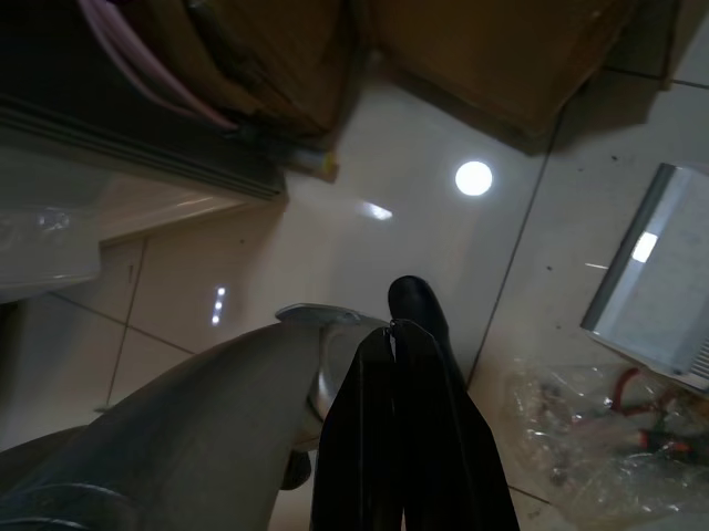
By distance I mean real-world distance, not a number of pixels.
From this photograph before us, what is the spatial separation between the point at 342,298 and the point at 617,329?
0.351 metres

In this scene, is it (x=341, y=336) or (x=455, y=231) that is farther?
(x=455, y=231)

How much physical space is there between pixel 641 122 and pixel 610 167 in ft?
0.206

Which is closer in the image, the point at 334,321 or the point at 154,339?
the point at 334,321

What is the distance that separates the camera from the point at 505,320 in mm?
585

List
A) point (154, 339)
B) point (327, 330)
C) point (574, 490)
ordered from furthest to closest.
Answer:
point (154, 339), point (574, 490), point (327, 330)

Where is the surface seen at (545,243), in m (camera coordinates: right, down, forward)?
(0.249, -0.018, 0.576)

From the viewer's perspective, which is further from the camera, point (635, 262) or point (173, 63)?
point (635, 262)

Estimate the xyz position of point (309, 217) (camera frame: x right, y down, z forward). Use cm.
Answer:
(-6.4, -6.1, 66.5)

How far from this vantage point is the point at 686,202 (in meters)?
0.496

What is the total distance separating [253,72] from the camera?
381mm

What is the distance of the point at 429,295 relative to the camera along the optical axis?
0.613 m

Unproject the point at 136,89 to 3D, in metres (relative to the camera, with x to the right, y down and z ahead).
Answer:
(-0.171, -0.134, 0.353)

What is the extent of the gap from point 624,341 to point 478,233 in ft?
0.716

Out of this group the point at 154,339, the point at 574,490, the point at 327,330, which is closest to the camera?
the point at 327,330

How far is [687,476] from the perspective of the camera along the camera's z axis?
17.86 inches

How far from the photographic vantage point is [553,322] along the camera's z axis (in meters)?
0.549

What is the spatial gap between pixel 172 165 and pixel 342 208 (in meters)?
0.314

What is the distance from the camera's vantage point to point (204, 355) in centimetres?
22.9

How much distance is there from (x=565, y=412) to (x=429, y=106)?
0.427 meters

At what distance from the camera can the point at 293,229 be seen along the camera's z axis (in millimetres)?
671

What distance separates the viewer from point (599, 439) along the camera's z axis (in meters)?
0.480

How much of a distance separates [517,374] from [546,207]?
0.717 feet
